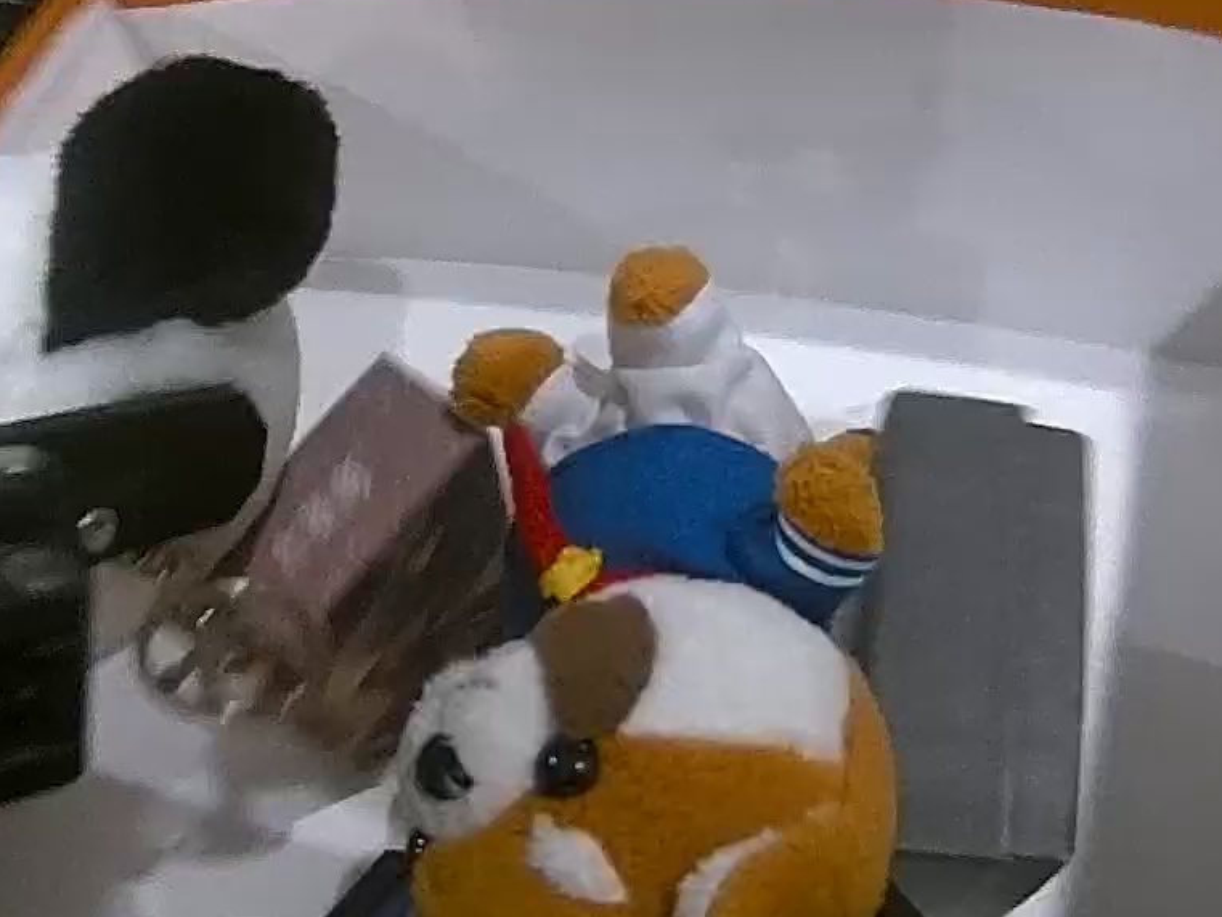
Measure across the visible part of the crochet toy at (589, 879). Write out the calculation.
True size ≈ 4.6 cm
Edge pixels: (411, 883), (886, 873)
Apparent size = √((886 − 411)² + (883 − 873)²) = 475 px
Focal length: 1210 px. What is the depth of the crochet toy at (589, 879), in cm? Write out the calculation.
Distance from the camera = focal length × true size ÷ apparent size = 1210 × 4.6 ÷ 475 = 11.7 cm
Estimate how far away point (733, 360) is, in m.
0.155
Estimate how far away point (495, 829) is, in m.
0.111
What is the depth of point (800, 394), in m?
0.273
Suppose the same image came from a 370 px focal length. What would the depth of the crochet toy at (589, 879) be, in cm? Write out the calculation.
Distance from the camera = focal length × true size ÷ apparent size = 370 × 4.6 ÷ 475 = 3.6 cm
